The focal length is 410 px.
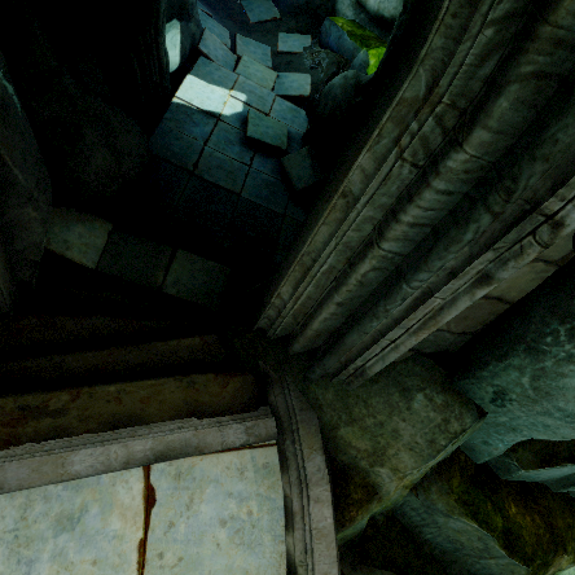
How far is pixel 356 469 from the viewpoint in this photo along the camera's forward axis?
421 cm

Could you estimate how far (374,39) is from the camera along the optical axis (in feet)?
30.6

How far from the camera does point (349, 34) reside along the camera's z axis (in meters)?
9.21

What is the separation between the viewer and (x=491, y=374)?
314 cm

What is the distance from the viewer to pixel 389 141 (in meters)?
2.67

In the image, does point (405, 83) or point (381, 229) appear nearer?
point (405, 83)

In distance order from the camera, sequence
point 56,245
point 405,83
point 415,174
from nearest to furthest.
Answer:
point 405,83
point 415,174
point 56,245

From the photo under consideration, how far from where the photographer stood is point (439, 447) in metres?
3.76

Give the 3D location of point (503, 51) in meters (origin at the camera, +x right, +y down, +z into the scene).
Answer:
(1.07, -1.15, 2.08)

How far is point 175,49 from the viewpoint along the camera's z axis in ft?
26.9

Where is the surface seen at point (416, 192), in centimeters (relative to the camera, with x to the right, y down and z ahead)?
(83, -59, 265)

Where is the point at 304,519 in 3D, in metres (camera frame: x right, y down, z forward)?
(0.17, 2.24, 3.75)

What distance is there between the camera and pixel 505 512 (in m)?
4.30

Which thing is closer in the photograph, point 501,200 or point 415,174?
point 501,200

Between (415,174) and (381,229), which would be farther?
(381,229)

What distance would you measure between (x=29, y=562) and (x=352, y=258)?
337 cm

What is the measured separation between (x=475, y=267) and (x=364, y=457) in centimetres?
250

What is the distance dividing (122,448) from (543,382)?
355 centimetres

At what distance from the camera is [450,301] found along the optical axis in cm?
286

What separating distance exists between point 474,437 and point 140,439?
3334 millimetres

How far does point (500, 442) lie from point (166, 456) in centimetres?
330

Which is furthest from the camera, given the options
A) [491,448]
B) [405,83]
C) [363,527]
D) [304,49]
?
[304,49]

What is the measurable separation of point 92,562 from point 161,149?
5898 millimetres
